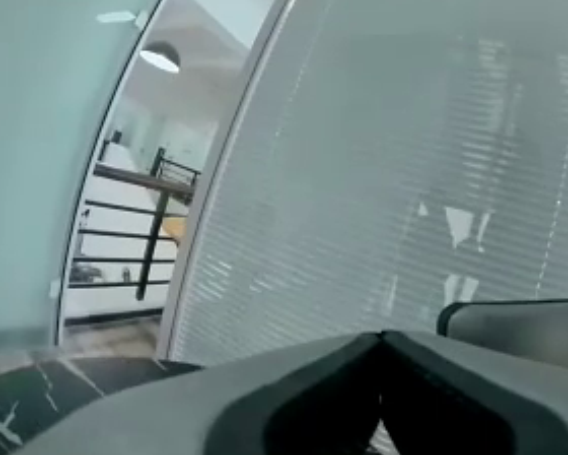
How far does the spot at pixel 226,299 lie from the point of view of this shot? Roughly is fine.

0.94 meters

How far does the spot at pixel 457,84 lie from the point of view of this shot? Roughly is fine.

0.60 meters

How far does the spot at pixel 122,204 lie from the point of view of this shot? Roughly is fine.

2.07 meters

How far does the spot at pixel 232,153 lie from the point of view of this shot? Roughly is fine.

0.97 meters

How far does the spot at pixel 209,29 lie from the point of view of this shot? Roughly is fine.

2.00 meters

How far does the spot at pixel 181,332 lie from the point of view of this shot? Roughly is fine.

1.03 meters

